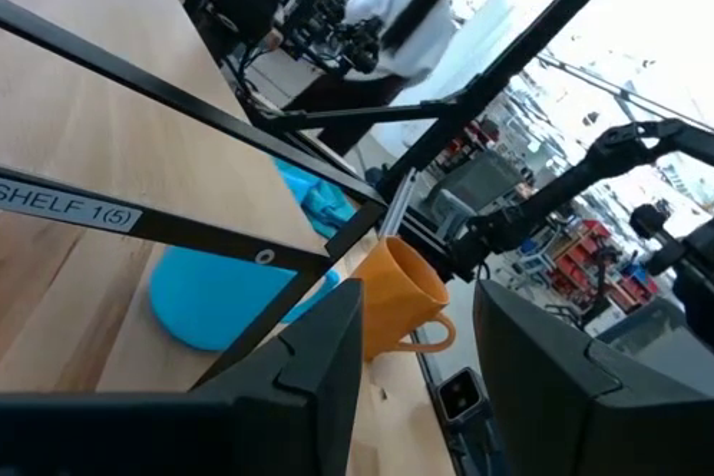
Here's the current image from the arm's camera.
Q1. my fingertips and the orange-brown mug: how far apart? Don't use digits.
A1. three hundred seventeen millimetres

